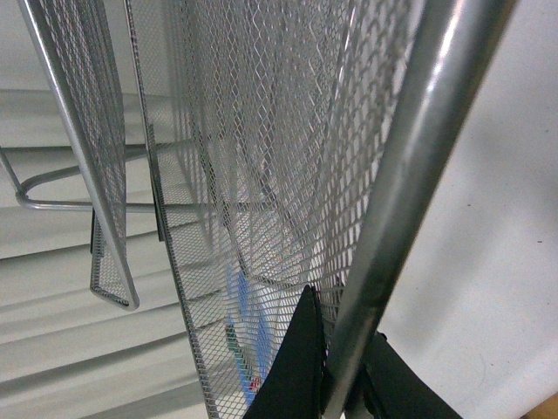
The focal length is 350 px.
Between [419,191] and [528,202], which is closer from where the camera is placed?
[419,191]

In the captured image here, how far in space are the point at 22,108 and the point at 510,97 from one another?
1.575 feet

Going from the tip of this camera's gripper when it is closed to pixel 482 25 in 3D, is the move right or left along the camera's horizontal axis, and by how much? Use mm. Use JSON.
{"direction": "right", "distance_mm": 19}

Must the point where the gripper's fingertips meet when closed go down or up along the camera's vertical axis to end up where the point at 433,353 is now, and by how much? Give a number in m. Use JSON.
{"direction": "down", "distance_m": 0.056}

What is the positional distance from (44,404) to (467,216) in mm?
878

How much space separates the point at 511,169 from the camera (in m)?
0.138

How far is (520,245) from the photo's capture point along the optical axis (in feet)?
0.458

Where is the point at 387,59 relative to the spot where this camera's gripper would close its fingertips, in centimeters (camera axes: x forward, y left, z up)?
(0.2, -2.4, 6.8)

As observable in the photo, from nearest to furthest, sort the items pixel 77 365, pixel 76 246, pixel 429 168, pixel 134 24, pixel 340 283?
pixel 429 168 → pixel 340 283 → pixel 134 24 → pixel 76 246 → pixel 77 365

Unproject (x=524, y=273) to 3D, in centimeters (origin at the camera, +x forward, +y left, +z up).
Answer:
(14.0, -9.9, -2.4)

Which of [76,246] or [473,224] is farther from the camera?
[76,246]

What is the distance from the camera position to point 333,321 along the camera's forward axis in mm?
85

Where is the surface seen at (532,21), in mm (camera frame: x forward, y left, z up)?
(123, -90, 69)

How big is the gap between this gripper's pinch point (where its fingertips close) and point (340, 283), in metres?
0.013

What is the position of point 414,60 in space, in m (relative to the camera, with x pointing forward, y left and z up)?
(0.053, -0.021, 0.024)

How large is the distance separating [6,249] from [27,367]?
0.966 feet

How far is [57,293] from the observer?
1.891 ft

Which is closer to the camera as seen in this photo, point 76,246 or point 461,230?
point 461,230

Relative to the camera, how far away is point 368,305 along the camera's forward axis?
6.6 cm

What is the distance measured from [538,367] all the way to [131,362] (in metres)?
0.801

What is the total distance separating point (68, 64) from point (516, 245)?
19.5 centimetres

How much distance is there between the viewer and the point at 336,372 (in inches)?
2.89

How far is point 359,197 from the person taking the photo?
0.304ft

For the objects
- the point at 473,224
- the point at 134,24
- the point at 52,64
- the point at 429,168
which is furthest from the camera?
the point at 134,24

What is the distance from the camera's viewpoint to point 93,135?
166mm

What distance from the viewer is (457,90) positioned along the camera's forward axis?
0.165 ft

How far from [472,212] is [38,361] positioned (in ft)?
2.571
